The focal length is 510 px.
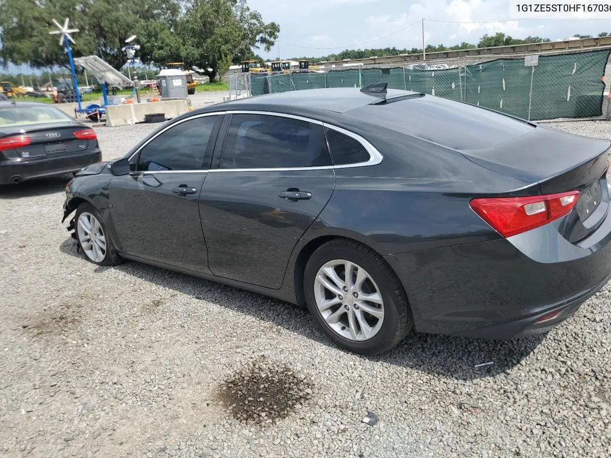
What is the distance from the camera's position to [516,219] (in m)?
2.62

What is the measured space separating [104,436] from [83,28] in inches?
2689

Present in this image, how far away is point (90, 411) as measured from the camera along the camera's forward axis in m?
3.05

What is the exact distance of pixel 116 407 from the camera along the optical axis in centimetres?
307

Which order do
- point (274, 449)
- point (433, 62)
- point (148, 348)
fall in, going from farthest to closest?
point (433, 62), point (148, 348), point (274, 449)

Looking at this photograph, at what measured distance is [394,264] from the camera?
296 centimetres

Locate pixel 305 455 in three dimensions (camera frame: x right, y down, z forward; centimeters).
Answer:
(0, 114, 257)

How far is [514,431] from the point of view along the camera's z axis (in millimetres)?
2591

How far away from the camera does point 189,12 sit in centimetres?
7671

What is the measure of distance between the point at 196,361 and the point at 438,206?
1921 mm

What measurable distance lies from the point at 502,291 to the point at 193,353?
2.11 metres

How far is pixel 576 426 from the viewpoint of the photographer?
8.46 ft

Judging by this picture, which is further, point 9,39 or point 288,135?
point 9,39

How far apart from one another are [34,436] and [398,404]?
2.06 metres

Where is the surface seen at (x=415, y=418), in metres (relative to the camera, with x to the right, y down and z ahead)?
(0.59, 1.03, 2.76)

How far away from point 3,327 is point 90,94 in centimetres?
4856

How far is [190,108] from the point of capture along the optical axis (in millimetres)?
23274

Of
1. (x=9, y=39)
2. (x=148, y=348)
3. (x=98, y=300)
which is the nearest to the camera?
(x=148, y=348)

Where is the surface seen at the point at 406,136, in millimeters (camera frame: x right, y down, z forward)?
(615, -568, 3130)

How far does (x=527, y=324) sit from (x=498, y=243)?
0.48 metres

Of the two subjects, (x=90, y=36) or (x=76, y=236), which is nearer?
(x=76, y=236)

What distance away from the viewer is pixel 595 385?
9.46 feet

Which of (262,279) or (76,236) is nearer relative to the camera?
(262,279)
